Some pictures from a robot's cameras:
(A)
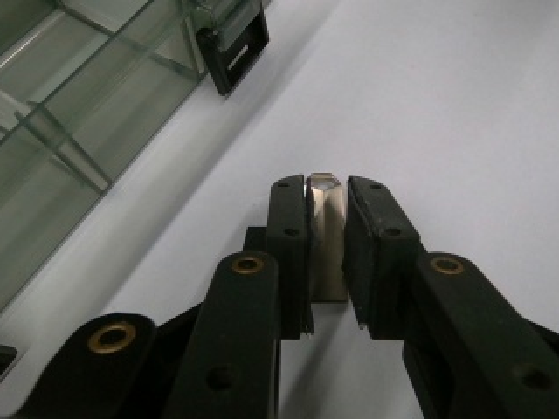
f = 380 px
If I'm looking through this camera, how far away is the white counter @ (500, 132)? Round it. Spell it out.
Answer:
Thirteen centimetres
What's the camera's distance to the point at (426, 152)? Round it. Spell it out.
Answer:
Twelve centimetres
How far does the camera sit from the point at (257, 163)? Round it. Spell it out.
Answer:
Twelve centimetres
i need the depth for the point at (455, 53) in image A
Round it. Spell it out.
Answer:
Fourteen centimetres
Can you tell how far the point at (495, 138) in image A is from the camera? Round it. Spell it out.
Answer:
Twelve centimetres
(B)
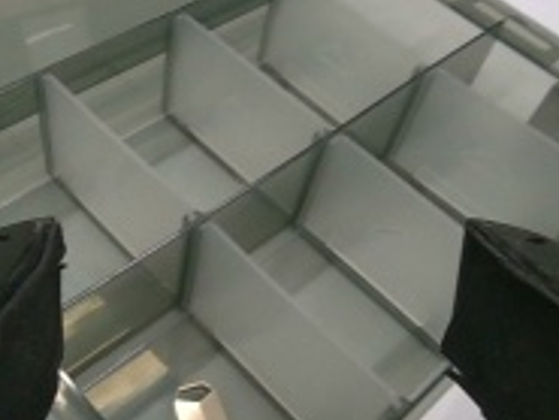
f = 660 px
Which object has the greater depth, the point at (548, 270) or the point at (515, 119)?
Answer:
The point at (515, 119)
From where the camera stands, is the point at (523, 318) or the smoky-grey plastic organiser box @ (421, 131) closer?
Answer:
The point at (523, 318)
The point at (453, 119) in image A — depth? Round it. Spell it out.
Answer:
Thirteen centimetres
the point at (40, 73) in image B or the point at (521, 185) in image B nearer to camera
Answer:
The point at (40, 73) in image B
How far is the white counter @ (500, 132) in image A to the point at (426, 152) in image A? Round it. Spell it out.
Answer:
Three centimetres
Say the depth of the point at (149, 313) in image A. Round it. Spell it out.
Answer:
Eleven centimetres
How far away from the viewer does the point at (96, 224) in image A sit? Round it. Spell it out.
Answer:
Eleven centimetres
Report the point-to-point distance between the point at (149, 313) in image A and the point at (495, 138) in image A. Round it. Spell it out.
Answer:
Twelve centimetres
